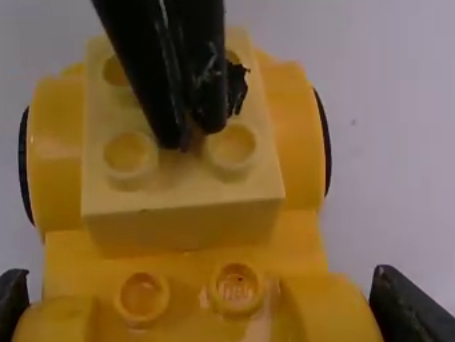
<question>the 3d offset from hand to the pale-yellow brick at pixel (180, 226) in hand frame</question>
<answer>left by 0.2 in, up by 0.7 in, back by 0.0 in</answer>
